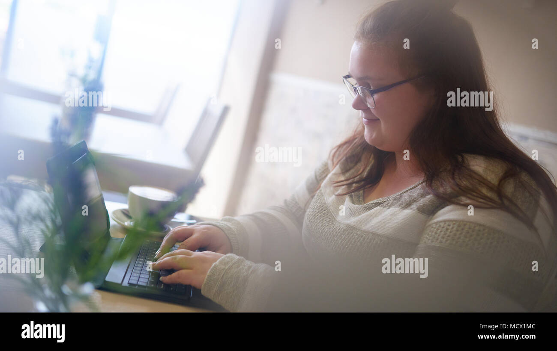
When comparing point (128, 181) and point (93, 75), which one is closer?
point (93, 75)

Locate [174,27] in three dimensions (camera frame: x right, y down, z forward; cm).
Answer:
(-85, -121, 316)

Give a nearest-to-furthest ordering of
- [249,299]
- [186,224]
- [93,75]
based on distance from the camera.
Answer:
[249,299], [186,224], [93,75]

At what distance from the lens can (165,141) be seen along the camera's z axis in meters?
2.90

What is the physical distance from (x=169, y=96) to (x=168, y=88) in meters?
0.08

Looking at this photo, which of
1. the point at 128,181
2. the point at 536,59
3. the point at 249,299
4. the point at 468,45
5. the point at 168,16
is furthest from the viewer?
the point at 168,16

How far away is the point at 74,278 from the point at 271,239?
0.64 m

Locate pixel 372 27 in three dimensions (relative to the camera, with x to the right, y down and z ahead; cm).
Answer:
(21, -33, 87)

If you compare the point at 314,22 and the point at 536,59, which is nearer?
the point at 536,59

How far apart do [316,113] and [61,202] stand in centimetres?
208

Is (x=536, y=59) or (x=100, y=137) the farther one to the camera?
(x=100, y=137)

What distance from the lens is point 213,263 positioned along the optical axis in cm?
72

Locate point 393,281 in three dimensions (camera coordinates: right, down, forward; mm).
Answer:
(216, 200, 725)

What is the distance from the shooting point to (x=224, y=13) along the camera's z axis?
128 inches

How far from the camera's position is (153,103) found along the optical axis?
336 cm

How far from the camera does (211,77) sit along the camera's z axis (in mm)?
3342

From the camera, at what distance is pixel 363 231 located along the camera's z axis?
84cm

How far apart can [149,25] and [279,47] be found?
42.1 inches

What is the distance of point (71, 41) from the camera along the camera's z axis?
273 centimetres

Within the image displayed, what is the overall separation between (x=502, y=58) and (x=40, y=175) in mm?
2077

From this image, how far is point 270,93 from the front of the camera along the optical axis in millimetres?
3014

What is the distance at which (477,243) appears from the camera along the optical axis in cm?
66

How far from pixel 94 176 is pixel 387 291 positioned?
69 cm
